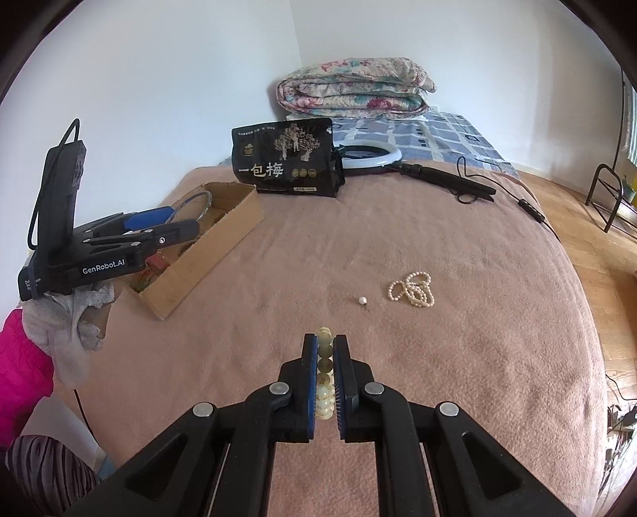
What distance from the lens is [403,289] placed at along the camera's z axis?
0.277m

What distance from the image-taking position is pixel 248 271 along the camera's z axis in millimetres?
336

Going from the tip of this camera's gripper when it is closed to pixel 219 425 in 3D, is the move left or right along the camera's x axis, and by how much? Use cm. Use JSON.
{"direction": "left", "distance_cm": 3.2}

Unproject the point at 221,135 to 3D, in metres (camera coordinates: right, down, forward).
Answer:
(-0.374, -0.537, 0.771)

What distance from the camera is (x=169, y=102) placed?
0.499m

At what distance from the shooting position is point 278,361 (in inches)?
9.43

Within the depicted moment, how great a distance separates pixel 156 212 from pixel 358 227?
28.3 cm

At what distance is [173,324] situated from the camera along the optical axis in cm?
28.9

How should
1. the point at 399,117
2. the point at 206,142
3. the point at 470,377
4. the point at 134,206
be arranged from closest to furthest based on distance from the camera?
the point at 470,377, the point at 134,206, the point at 206,142, the point at 399,117

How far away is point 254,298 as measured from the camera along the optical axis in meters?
0.301

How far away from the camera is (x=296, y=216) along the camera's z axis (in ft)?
1.361

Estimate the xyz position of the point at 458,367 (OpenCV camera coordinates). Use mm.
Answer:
(137, 91, 204)

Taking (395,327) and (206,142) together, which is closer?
(395,327)

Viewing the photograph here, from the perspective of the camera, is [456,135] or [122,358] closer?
[122,358]

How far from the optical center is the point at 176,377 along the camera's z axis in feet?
0.775

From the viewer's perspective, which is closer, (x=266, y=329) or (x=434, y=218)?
(x=266, y=329)

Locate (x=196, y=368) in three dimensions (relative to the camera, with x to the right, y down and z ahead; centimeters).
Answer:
(-14.1, 10.5, 24.2)

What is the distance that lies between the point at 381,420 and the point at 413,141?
0.853 metres

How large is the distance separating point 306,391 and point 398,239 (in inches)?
11.99

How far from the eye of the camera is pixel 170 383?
0.230 meters

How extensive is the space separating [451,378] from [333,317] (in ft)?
0.469

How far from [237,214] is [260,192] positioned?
6.95 inches

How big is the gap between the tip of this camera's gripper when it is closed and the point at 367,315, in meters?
0.143

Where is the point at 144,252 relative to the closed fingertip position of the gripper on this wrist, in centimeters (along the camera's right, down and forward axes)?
(-12.1, -5.3, 0.7)

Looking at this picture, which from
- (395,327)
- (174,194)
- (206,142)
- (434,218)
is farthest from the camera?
(206,142)

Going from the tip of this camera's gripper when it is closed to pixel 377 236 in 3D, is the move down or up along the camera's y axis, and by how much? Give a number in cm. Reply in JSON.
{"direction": "up", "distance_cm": 9.5}

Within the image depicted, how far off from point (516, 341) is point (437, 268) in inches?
5.53
